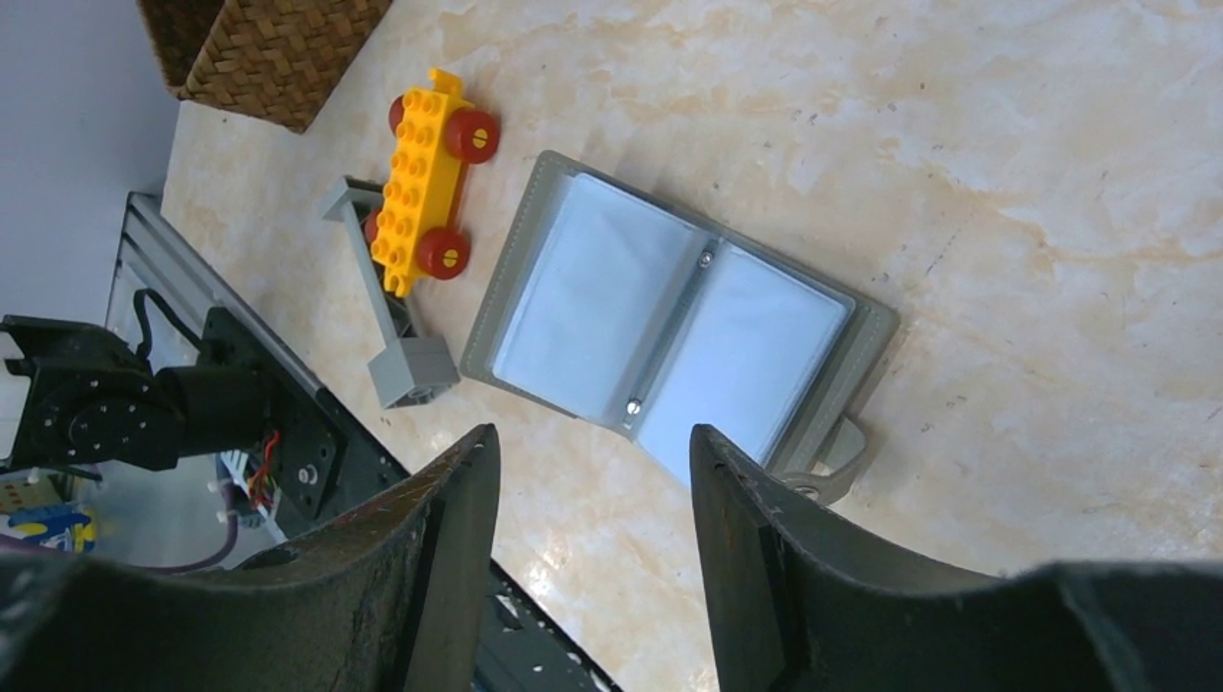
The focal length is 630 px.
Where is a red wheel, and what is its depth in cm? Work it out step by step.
Location: (473, 130)
Edges: (472, 108), (472, 163)
Apparent size = 163 - 108 = 55 px
Real size: about 2.7 cm
Distance = focal length * real size / apparent size = 630 * 2.7 / 55 = 30.9 cm
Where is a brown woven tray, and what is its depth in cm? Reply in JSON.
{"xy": [257, 56], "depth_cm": 36.2}
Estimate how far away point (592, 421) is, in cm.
28.0
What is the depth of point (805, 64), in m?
0.239
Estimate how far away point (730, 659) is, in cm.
10.2
